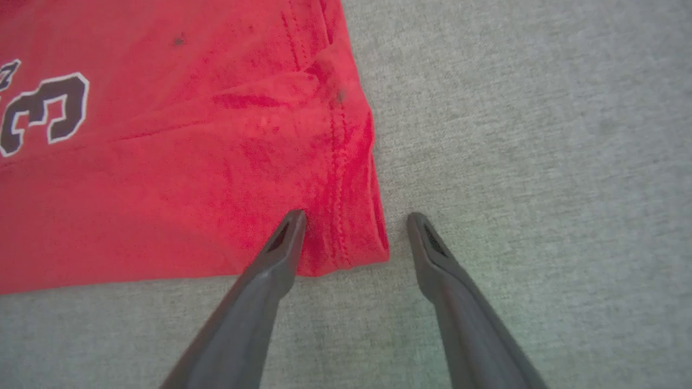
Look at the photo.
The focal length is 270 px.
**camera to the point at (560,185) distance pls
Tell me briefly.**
Approximately 90 mm.

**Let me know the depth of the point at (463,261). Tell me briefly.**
94 mm from the camera.

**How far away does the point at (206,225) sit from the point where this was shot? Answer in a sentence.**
It's 114 mm away.

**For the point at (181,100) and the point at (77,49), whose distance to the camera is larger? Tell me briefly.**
the point at (77,49)

